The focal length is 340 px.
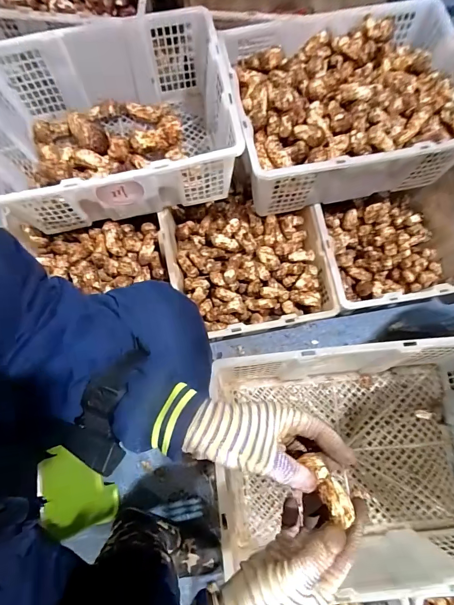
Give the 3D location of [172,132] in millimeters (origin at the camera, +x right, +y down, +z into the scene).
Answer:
(-118, -354, 795)

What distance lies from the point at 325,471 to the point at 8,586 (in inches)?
10.70

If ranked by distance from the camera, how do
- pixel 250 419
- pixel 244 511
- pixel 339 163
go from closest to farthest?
pixel 250 419
pixel 244 511
pixel 339 163

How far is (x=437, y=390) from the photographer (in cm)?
67.2

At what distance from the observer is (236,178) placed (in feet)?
3.117

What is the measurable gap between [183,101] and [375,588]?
3.476 feet

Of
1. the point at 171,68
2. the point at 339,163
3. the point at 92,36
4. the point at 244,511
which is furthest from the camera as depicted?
the point at 171,68

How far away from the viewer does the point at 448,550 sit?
20.72 inches

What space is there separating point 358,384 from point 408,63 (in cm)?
67.0

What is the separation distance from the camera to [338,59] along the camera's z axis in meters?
0.812

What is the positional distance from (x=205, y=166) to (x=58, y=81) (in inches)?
16.67

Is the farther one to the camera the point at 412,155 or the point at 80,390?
the point at 412,155

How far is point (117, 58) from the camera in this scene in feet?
2.669

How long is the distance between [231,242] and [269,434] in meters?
0.572

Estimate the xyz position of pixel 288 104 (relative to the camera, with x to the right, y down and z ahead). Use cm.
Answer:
(11.7, -36.3, 70.7)

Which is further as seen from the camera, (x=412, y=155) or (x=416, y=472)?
(x=412, y=155)

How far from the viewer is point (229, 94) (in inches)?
27.48

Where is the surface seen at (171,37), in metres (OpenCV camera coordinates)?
(-0.117, -0.544, 0.804)

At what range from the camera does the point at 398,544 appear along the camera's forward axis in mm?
556

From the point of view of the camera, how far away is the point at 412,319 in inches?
36.80

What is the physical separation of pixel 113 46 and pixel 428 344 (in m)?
0.854

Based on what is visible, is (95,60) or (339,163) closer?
(339,163)

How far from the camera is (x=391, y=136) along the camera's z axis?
0.719 metres
